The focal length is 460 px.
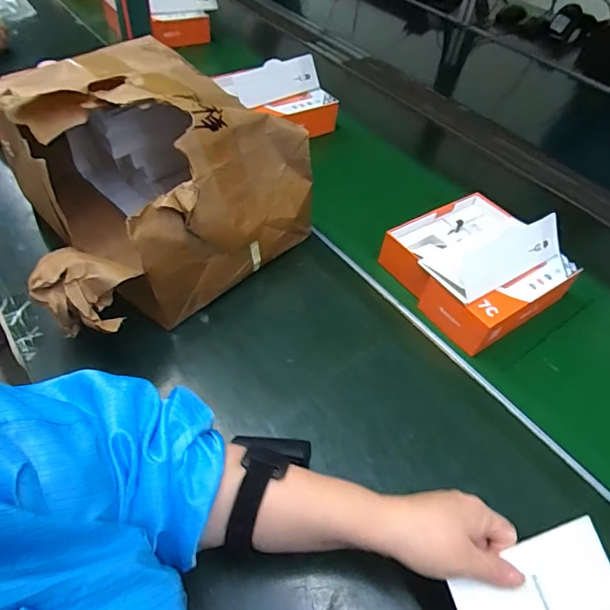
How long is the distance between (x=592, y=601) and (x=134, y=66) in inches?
27.69

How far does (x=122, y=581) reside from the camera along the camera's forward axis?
248 mm

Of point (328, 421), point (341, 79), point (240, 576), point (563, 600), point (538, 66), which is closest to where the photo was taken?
point (563, 600)

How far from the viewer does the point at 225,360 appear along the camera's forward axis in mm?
534

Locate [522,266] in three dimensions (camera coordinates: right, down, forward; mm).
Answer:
(257, -45, 552)

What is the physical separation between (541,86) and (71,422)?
4.865ft

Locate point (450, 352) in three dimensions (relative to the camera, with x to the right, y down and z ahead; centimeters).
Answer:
(17.0, 5.6, 54.2)

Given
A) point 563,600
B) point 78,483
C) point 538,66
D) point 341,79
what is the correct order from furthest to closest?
point 538,66 > point 341,79 > point 563,600 > point 78,483

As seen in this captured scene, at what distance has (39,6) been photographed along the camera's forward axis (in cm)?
103.6

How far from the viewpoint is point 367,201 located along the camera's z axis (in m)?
0.771

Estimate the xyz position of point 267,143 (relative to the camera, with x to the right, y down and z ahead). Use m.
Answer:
(-0.042, -0.181, 0.528)

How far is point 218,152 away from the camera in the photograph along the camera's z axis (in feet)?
1.597

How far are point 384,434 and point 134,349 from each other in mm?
297

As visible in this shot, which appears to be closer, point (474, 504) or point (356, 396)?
point (474, 504)

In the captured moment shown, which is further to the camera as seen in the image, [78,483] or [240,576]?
[240,576]

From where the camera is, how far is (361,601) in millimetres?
379

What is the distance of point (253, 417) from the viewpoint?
48.1cm

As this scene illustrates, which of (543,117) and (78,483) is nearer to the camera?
(78,483)

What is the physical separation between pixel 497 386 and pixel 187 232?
0.382 m

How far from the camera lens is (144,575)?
0.263 meters

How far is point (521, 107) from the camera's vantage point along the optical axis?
4.509ft

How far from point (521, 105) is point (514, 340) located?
109.2 centimetres

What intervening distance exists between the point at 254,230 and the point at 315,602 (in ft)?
1.267
